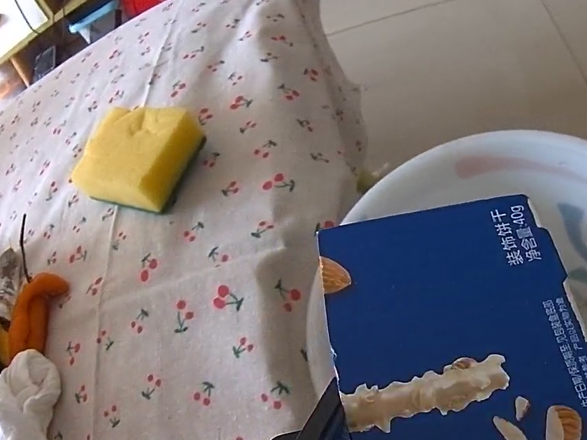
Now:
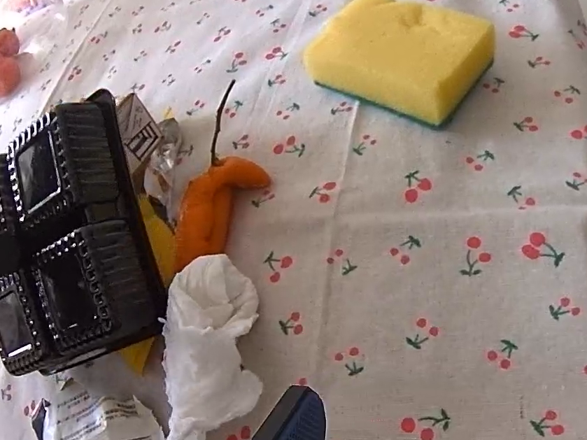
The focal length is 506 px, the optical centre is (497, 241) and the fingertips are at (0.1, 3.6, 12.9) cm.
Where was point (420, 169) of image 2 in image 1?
[151, 252]
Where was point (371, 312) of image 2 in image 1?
[121, 375]
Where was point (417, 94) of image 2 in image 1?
[133, 191]
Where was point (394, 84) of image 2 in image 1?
[120, 188]
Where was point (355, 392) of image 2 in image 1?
[115, 439]
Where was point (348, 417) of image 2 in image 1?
out of view
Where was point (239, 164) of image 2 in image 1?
[44, 278]
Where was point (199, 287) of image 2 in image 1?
[17, 376]
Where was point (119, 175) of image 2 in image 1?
out of view
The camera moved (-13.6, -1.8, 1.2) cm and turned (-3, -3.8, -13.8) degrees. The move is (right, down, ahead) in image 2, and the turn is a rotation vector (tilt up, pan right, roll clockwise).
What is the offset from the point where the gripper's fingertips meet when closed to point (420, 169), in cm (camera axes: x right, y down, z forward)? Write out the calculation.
Same point in image 1: (151, 252)
Lens distortion: too large to triangulate
Depth ≈ 23.5 cm
Right of the camera = (x - centre x) × depth / focal length = (420 - 497) × 23.5 / 506 = -3.6 cm
Down from the camera = (y - centre y) × depth / focal length = (169 - 241) × 23.5 / 506 = -3.3 cm
From the fingertips = (right, down, depth) - fingertips = (-3.6, -3.3, 23.5) - (0.1, 3.6, 12.9) = (-3.7, -6.9, 10.6) cm
Between the fingers? no
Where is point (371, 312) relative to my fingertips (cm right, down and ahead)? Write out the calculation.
Same point in image 1: (121, 375)
Lens distortion: too large to triangulate
Depth ≈ 20.3 cm
Right of the camera ≈ -5.2 cm
Down from the camera ≈ 2.9 cm
From the fingertips = (right, down, depth) - fingertips = (-5.2, 2.9, 20.3) - (0.1, 3.6, 12.9) = (-5.3, -0.7, 7.4) cm
Between the fingers? no
